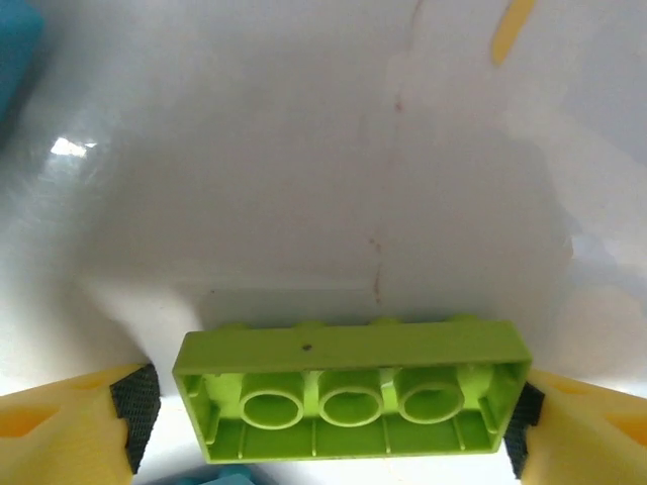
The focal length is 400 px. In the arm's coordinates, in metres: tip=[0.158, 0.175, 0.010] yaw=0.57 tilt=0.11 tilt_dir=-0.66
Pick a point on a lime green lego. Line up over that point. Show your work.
Lime green lego: pixel (349, 394)
Going straight down, the gripper lands at: (327, 384)
Gap right in the picture ≈ 0.004 m
Gap up in the picture ≈ 0.007 m (measured parallel to the ground, though from here the point appears below the landing spot)
Picture right, in the arm's axes = (cos(yaw), sin(yaw)) = (cos(0.57), sin(0.57)) = (0.842, 0.540)
Picture up, in the arm's axes = (-sin(yaw), cos(yaw)) = (-0.540, 0.842)
Move = gap right · picture right + gap up · picture up = 0.004 · (0.842, 0.540) + 0.007 · (-0.540, 0.842) = (0.000, 0.008) m
Goal = tip + move = (0.158, 0.175) + (0.000, 0.008) = (0.158, 0.183) m
Distance to move = √(0.000² + 0.008²) = 0.008 m
Already lined up (within 0.02 m)? 0.008 < 0.02, so yes
